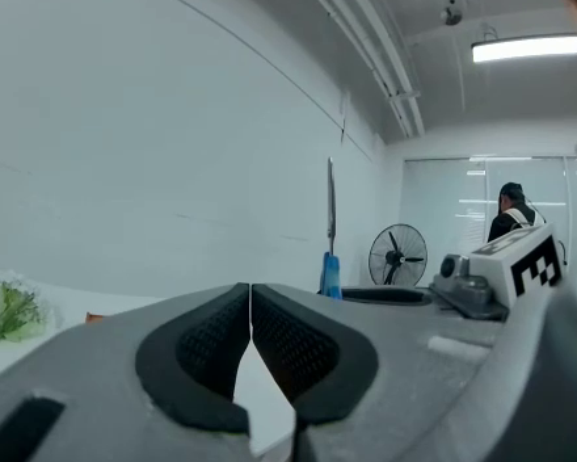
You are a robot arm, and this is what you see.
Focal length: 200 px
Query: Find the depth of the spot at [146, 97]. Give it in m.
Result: 0.576
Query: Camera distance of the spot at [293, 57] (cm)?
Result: 116.5
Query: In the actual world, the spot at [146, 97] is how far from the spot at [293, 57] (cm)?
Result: 117.9
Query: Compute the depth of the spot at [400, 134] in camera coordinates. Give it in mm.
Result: 2658
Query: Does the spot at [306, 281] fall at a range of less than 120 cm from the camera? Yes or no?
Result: no
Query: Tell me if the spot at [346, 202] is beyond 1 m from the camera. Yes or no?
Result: yes
